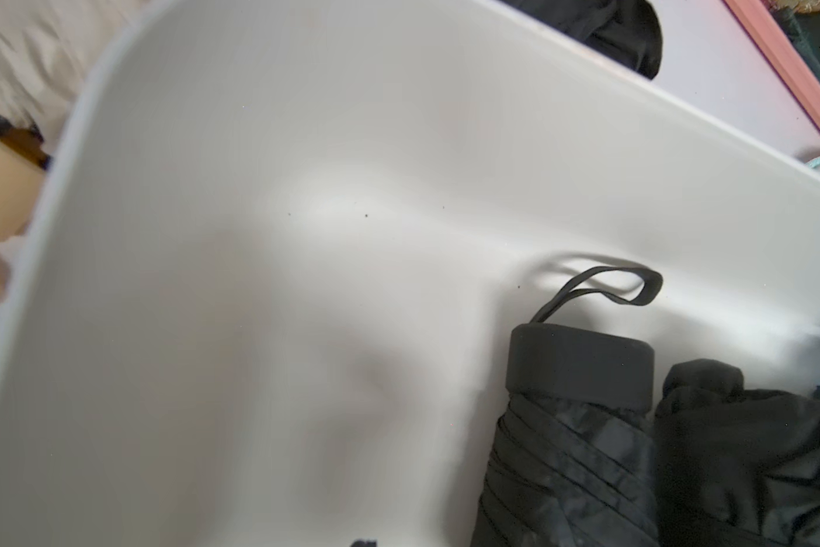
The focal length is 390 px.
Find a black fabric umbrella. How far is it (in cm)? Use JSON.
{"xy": [569, 473], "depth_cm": 12.3}
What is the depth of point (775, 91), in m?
0.238
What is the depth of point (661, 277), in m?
0.171
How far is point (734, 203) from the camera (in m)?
0.126
